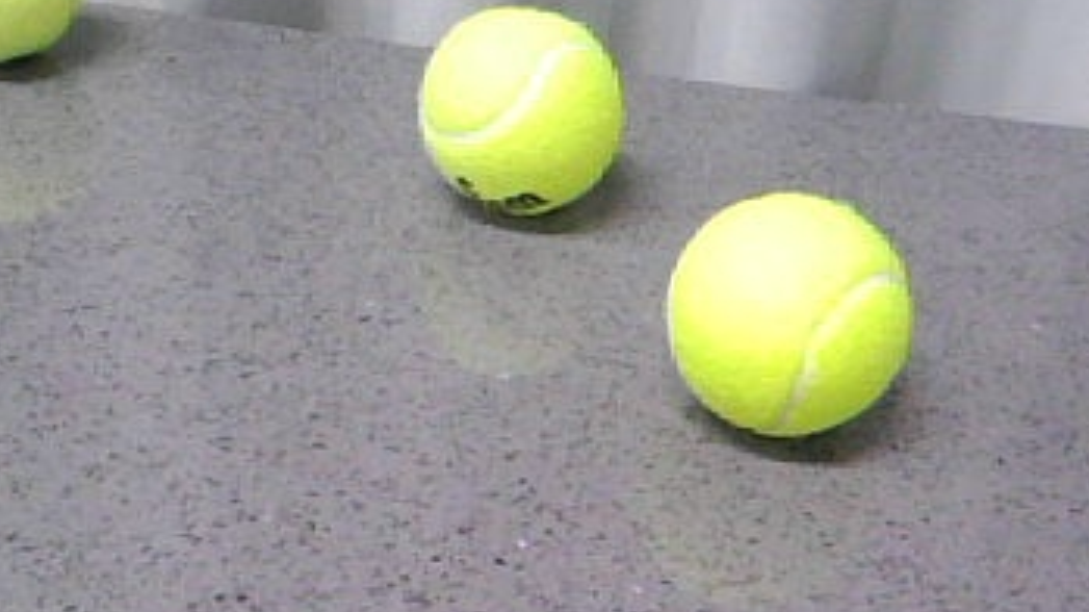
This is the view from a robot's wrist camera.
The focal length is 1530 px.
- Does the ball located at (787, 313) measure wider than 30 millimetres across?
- yes
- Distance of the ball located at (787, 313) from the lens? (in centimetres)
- approx. 39.1 centimetres
